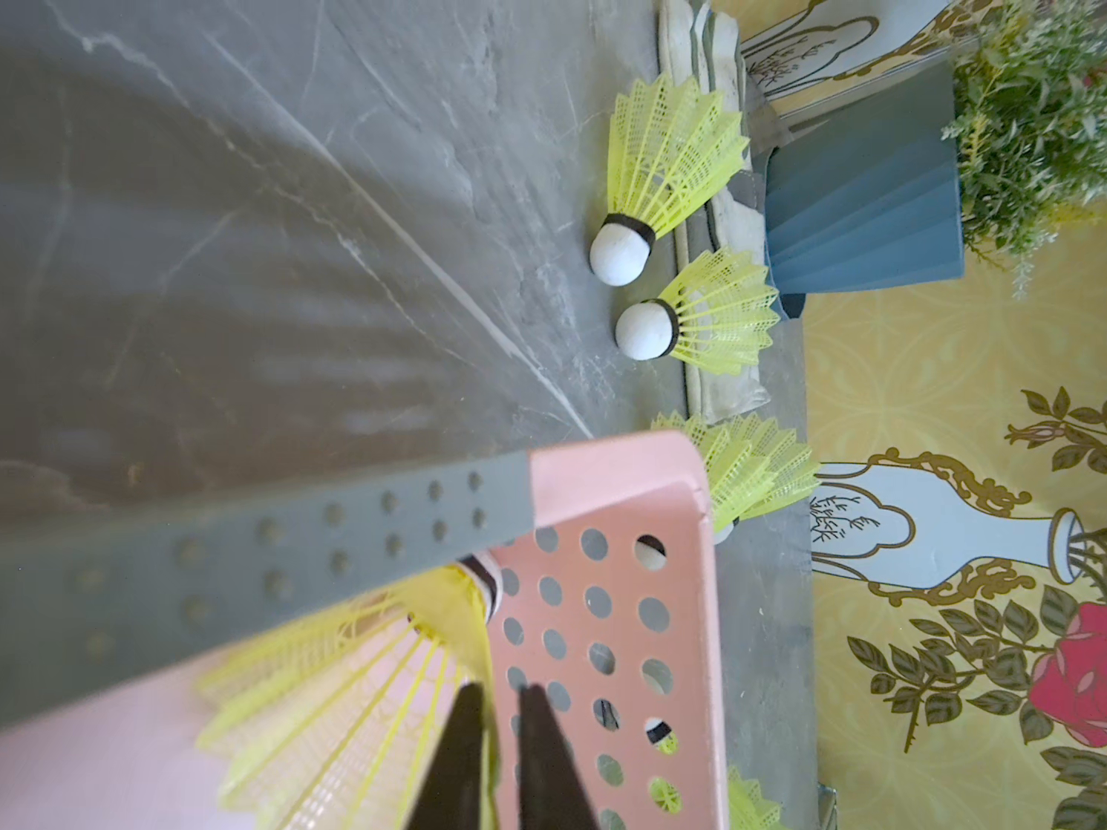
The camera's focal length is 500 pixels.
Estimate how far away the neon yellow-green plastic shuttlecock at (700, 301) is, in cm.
25.0
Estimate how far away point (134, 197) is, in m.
0.105
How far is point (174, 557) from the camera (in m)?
0.039
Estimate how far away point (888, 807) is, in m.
0.565
